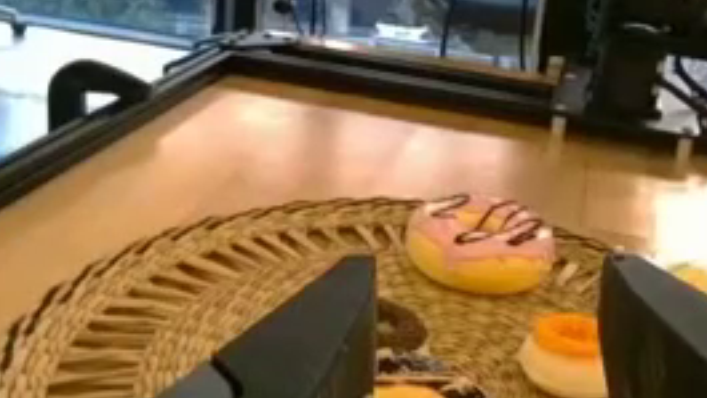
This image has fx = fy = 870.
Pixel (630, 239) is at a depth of 0.571 meters.
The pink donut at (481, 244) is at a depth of 0.492 meters.
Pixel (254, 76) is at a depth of 0.825 meters.
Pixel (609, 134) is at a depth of 0.739 meters.
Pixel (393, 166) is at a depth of 0.652 meters.
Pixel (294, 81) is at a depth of 0.818 meters.
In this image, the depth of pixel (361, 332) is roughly 0.087 meters.
